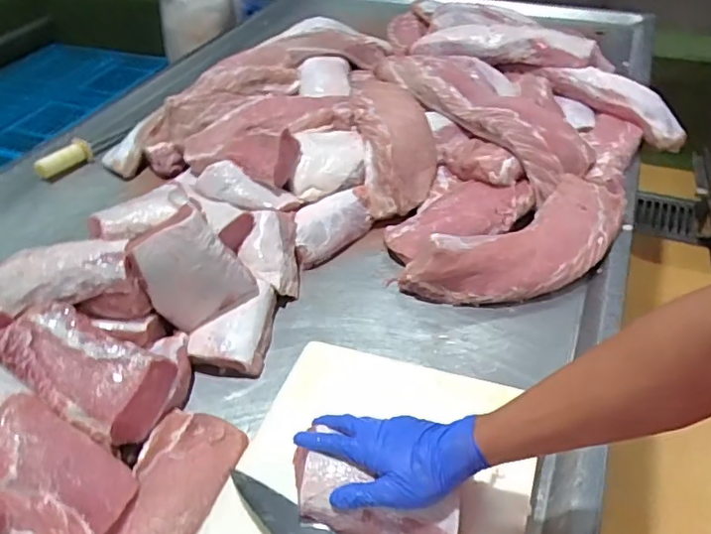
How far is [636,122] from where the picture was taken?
1048 millimetres

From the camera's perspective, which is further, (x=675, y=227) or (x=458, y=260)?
(x=675, y=227)

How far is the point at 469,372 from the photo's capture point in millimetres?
712

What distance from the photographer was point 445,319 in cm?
79.3

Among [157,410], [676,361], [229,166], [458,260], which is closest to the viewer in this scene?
[676,361]

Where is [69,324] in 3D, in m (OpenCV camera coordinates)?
(-0.332, 0.066, 0.673)

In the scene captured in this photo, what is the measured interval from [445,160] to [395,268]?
22.5 centimetres

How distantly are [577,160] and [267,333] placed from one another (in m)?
0.56

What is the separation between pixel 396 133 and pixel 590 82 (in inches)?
16.76

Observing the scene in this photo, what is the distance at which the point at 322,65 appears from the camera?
4.035 feet

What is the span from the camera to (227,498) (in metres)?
0.57

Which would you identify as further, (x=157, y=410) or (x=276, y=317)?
(x=276, y=317)

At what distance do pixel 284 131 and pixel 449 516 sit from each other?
601 mm

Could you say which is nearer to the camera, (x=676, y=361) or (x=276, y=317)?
(x=676, y=361)

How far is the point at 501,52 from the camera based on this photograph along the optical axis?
1.16m

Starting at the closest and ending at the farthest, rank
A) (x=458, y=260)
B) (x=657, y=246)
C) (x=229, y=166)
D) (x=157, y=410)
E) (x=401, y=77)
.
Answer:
(x=157, y=410) < (x=458, y=260) < (x=229, y=166) < (x=401, y=77) < (x=657, y=246)

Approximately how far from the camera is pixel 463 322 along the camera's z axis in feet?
2.58

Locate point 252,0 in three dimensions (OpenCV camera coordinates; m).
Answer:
(-0.357, -0.923, 2.007)

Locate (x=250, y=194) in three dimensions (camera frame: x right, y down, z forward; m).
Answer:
(-0.162, -0.112, 0.893)

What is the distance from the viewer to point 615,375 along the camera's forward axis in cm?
42.2

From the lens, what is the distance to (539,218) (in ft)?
2.87

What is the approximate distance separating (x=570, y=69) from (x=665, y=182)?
1297 mm

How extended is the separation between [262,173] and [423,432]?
1.661 ft
